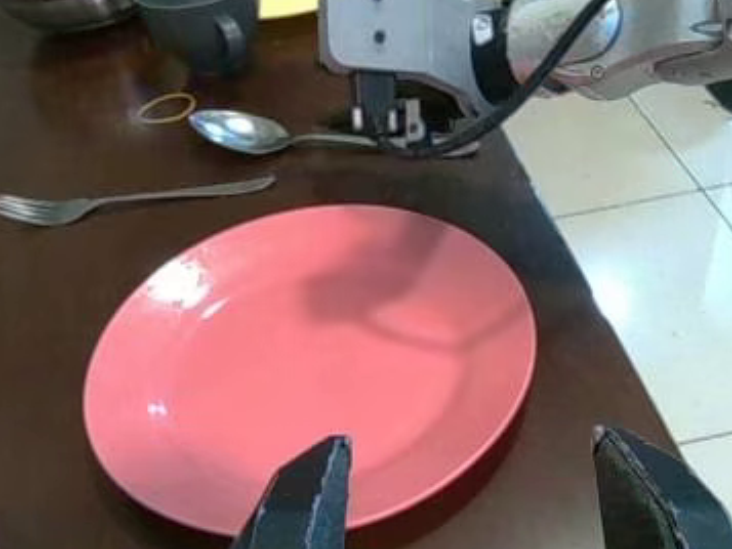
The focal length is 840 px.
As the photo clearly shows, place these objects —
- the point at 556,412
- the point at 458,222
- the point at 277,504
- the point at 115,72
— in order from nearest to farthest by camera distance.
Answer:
1. the point at 277,504
2. the point at 556,412
3. the point at 458,222
4. the point at 115,72

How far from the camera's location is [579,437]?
13.83 inches

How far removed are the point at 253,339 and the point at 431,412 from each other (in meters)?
0.10

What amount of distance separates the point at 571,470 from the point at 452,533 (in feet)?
0.19

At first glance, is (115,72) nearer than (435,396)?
No

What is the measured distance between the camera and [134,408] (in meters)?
0.38

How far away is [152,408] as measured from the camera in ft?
1.25

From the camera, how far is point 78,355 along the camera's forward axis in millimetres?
431

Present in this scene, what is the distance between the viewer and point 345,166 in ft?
1.73

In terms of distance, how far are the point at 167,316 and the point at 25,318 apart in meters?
0.09

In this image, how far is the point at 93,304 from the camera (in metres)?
0.46

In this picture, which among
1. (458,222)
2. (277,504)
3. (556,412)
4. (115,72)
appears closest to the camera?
(277,504)

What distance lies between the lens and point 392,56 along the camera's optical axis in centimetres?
39.7

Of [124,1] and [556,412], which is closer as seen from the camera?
[556,412]

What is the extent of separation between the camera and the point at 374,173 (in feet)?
1.70

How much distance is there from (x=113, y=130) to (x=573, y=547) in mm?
432

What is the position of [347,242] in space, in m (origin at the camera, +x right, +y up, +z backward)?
(-0.009, 0.017, -0.453)

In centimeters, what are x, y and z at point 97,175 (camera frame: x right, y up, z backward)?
(-17.4, 6.4, -55.6)

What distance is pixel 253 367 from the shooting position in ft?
1.32

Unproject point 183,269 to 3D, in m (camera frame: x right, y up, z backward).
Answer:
(-0.097, 0.002, -0.450)

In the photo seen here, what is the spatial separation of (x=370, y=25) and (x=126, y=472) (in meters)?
0.23

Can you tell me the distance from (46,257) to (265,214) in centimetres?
13.0

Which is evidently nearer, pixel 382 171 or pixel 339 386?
pixel 339 386
